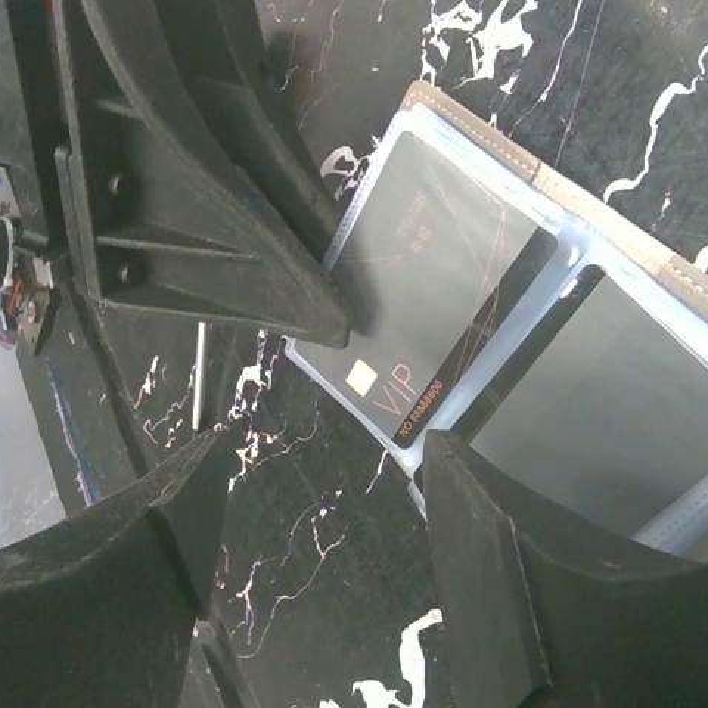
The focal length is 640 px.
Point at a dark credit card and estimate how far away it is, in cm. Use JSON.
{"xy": [443, 258], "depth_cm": 18.1}
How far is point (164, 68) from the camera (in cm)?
16.3
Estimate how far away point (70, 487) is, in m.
0.47
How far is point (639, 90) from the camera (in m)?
0.16
